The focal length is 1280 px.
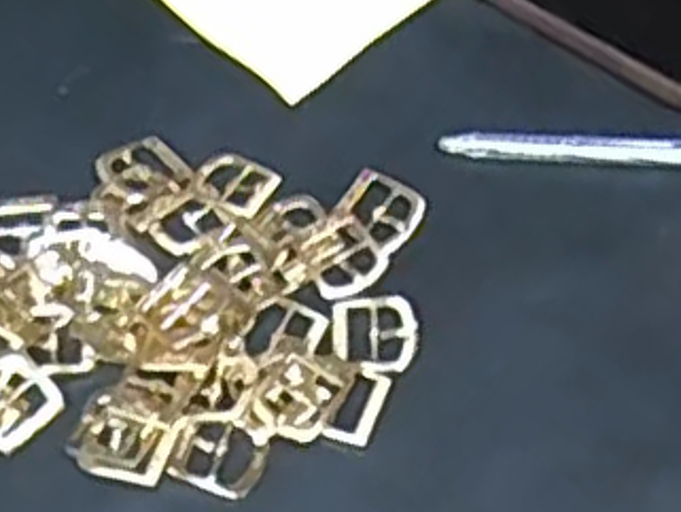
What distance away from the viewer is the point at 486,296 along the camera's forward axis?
0.415m

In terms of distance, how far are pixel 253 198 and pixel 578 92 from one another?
12.5cm

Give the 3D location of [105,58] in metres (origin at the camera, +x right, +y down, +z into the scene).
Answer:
(-0.086, -0.072, 0.472)

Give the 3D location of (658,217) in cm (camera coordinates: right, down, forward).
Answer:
(10.8, -1.3, 43.1)

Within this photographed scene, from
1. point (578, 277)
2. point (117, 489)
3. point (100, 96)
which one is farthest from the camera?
point (100, 96)

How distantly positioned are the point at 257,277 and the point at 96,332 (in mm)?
54

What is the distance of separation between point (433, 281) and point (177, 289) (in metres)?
0.083

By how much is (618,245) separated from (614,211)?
0.043ft

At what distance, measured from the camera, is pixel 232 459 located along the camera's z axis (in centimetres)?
38.6

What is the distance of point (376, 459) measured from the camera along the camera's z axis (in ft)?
1.267

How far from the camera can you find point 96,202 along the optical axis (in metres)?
0.429

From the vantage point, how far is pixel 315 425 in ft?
1.277

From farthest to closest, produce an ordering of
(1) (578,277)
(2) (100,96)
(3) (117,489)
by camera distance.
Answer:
(2) (100,96), (1) (578,277), (3) (117,489)

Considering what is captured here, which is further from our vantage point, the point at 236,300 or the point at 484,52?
the point at 484,52

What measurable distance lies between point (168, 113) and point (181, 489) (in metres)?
0.143

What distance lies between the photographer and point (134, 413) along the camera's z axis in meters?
0.387

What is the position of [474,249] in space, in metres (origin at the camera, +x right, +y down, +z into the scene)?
(0.044, -0.002, 0.423)

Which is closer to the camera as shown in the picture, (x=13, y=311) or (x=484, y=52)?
(x=13, y=311)

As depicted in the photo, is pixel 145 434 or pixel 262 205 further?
pixel 262 205

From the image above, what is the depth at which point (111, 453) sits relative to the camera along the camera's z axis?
379mm

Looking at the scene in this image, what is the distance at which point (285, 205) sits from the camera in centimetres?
43.1

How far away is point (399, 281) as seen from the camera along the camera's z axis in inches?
16.43

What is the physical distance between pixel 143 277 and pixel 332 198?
69 mm
